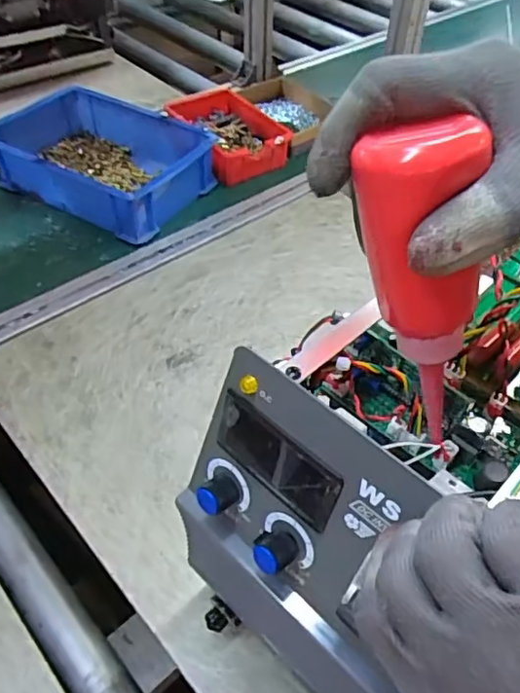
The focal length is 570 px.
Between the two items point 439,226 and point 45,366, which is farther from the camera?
point 45,366

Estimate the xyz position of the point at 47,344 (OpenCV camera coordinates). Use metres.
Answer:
(-0.252, -0.002, 0.686)

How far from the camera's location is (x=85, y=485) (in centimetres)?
55.8

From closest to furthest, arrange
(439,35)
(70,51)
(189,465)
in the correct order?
(189,465) < (70,51) < (439,35)

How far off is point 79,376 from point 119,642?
1.065 feet

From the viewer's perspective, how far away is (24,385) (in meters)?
0.64

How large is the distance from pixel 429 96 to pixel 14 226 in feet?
2.52

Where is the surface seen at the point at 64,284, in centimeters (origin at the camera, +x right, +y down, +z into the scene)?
(-25.4, -8.0, 75.3)

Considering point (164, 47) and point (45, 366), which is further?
point (164, 47)

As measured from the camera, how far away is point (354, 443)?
251mm

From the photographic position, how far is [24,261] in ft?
2.60

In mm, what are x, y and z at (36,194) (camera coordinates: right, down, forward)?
(-337, -230, 879)

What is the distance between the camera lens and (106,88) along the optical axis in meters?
1.22

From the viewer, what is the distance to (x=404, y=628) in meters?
0.19

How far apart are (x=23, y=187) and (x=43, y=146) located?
116 mm

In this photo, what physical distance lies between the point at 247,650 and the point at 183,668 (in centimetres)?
5.3

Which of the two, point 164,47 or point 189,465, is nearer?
point 189,465

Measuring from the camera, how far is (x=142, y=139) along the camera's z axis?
93.1cm

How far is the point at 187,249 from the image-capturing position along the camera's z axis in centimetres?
81.1

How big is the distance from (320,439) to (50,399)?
45.0cm

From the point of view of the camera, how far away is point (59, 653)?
1.547 ft

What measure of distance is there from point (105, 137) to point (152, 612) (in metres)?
0.77

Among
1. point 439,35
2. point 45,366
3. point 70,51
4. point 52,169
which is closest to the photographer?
point 45,366
